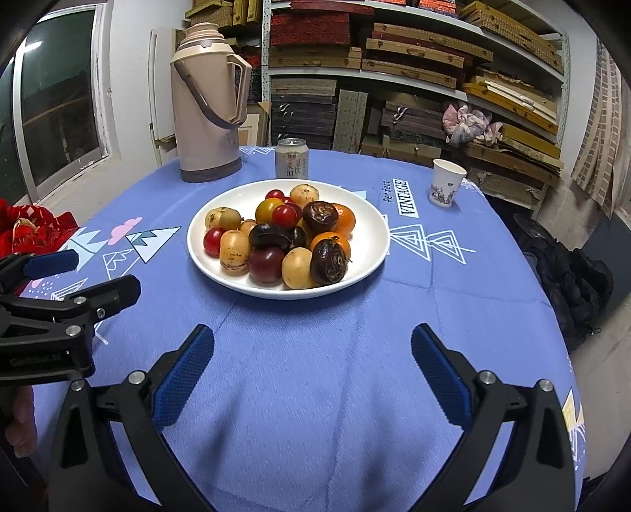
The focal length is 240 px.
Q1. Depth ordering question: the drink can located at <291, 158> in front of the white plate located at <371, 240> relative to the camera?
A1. Nope

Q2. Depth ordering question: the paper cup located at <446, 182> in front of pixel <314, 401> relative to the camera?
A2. Nope

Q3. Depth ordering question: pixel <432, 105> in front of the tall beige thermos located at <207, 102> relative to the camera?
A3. Nope

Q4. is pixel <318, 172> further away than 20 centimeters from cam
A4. Yep

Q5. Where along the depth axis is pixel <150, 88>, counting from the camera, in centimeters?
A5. 96.4 centimeters

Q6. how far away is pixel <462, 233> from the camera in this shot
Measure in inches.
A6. 14.2 inches

